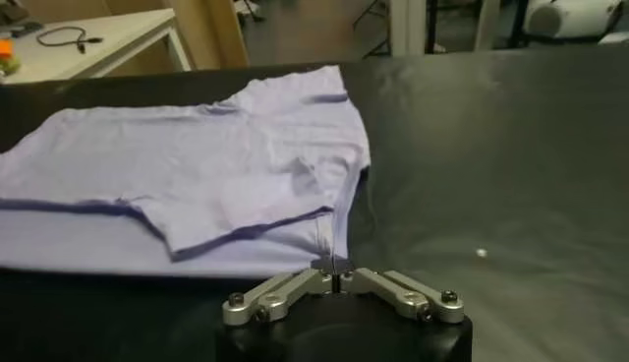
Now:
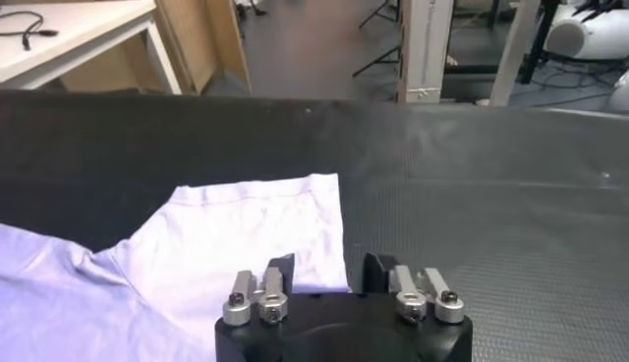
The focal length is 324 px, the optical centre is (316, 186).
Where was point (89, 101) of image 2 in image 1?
[149, 79]
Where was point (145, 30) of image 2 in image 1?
[167, 34]
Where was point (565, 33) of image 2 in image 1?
[544, 15]
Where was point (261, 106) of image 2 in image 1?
[276, 70]
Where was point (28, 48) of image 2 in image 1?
[83, 52]
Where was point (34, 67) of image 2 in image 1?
[91, 66]
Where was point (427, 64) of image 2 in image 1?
[408, 47]
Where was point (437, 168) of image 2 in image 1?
[394, 91]
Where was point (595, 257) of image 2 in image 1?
[478, 121]
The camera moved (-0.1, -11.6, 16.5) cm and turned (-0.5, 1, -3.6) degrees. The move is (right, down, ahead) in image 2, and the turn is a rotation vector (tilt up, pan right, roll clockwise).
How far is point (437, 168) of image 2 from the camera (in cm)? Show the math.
Same point in image 1: (394, 91)
Lens distortion: small
Without the rotation = (394, 91) rotated by (0.5, -1, 3.6) degrees = (394, 93)
Parallax in y = 93 - 168 = -75 px
Pixels from centre = 93 - 186 = -93 px
Depth = (focal length * move down - pixels from centre * move ahead) / parallax = (324 * (-11.6) - (-93) * 16.5) / (-75) = (-3758.4 - (-1534.5)) / (-75) = -2223.9 / (-75) = 29.7 cm
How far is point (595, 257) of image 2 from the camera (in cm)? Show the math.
Same point in image 1: (478, 121)
Lens distortion: small
Without the rotation = (478, 121) rotated by (0.5, -1, 3.6) degrees = (475, 129)
Parallax in y = 129 - 257 = -128 px
Pixels from centre = 129 - 186 = -57 px
Depth = (focal length * move down - pixels from centre * move ahead) / parallax = (324 * (-11.6) - (-57) * 16.5) / (-128) = (-3758.4 - (-940.5)) / (-128) = -2817.9 / (-128) = 22.0 cm
